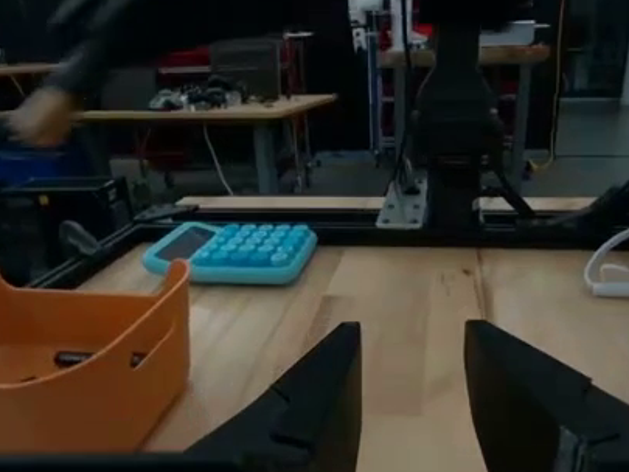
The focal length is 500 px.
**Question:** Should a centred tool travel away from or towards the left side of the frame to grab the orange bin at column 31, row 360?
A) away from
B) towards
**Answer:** B) towards

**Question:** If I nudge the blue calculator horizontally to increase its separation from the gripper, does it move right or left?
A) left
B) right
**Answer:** A) left

